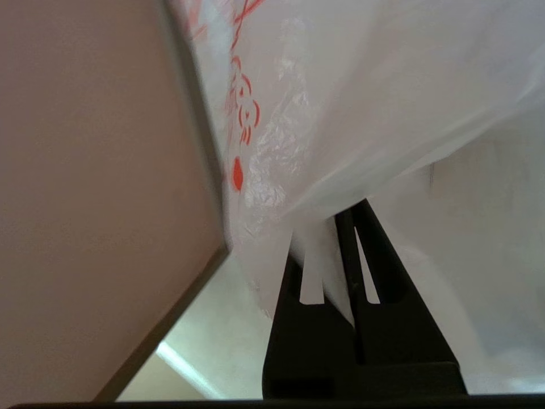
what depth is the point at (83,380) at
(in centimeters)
I'd say 39.8 cm.
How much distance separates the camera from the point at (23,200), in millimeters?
It's 332 mm away.
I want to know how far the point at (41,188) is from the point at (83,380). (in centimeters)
Looks like 20.7 cm.
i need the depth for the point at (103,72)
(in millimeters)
Maybe 388 mm.
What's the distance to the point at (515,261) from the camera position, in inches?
Looks like 17.4 in.
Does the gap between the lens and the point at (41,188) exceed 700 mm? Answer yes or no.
no
